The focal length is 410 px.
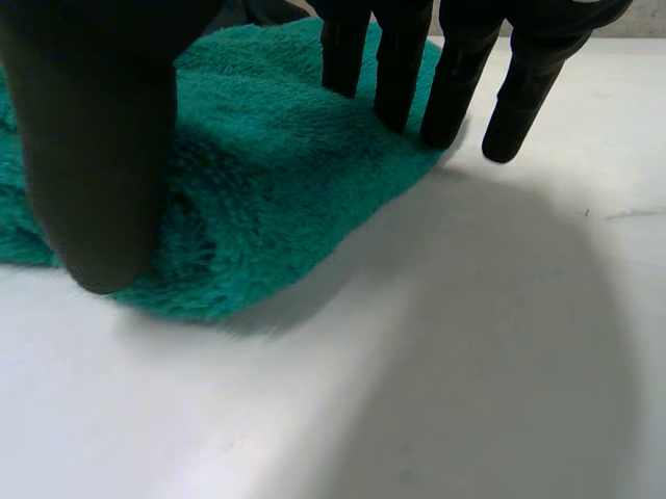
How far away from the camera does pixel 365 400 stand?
0.083 m

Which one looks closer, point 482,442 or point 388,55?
point 482,442

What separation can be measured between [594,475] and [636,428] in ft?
0.047

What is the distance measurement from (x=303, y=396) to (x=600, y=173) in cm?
15.5

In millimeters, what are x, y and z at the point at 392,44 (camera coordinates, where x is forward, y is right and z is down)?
(132, 21, -65)

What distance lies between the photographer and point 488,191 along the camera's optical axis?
6.22 inches

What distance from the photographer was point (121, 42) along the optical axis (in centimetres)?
5.5

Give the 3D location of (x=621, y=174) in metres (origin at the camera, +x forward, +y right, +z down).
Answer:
(0.165, 0.119, -0.029)

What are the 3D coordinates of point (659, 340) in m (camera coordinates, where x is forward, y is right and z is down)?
(0.092, 0.075, 0.021)

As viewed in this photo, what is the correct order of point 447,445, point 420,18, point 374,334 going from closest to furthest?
point 447,445
point 374,334
point 420,18

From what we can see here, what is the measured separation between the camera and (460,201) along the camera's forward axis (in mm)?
153

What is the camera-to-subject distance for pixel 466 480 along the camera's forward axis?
6.8cm

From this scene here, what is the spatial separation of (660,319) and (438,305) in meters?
0.052

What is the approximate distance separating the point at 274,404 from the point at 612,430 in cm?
6.4

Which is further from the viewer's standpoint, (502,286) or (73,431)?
(502,286)

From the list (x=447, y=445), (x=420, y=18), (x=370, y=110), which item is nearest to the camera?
(x=447, y=445)

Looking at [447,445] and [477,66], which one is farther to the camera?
[477,66]

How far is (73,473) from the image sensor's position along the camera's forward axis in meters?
0.073

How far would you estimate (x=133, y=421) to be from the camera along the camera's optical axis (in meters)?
0.081

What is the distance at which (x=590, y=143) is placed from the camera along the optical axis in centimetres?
19.5

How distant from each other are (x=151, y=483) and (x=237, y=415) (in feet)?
0.060

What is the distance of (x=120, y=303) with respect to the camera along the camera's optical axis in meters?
0.109

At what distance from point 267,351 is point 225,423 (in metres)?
0.019
